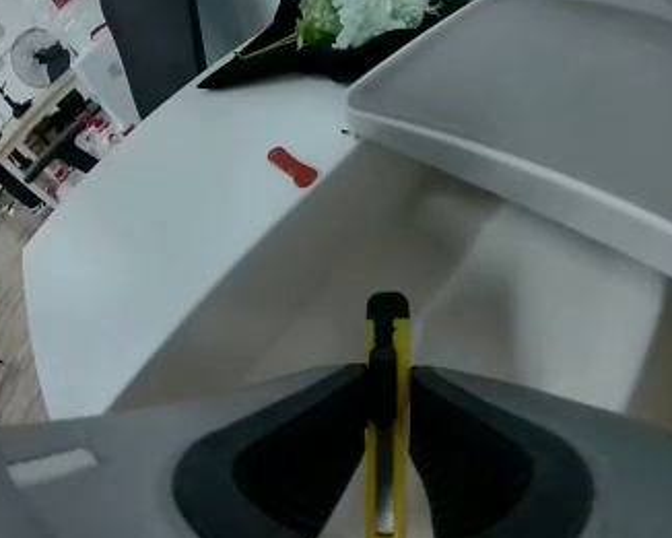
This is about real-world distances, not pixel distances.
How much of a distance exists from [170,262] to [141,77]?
869mm

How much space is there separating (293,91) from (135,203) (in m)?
0.20

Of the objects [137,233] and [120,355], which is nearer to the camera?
[120,355]

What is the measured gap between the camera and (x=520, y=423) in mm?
65

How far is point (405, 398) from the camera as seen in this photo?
0.344ft

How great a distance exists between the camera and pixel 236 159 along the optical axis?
10.85 inches

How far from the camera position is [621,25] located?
91 mm

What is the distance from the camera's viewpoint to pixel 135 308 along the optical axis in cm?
23.3

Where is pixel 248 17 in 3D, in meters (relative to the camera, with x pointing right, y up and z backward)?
(-0.214, 0.530, -0.548)

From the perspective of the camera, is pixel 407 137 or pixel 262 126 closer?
pixel 407 137

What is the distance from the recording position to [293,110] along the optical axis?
288mm

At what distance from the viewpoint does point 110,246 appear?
283 millimetres

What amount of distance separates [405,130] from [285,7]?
48.7cm

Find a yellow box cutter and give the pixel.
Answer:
[386,460]

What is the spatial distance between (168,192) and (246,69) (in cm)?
19.3

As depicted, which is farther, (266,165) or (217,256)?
(266,165)

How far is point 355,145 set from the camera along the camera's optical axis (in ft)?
0.40

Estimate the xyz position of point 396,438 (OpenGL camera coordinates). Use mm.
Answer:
(20, -63, -109)
